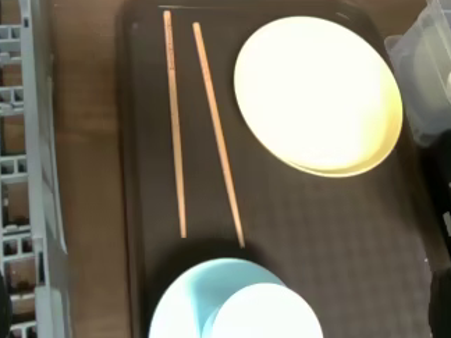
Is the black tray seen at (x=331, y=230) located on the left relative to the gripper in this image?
no
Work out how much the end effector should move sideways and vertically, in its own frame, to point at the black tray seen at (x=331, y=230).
right: 110 mm, down: 200 mm
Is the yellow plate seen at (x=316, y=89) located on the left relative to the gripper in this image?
no
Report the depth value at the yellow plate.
approximately 486 mm
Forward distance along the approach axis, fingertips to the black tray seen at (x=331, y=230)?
approximately 274 mm
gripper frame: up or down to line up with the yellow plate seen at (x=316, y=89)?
down
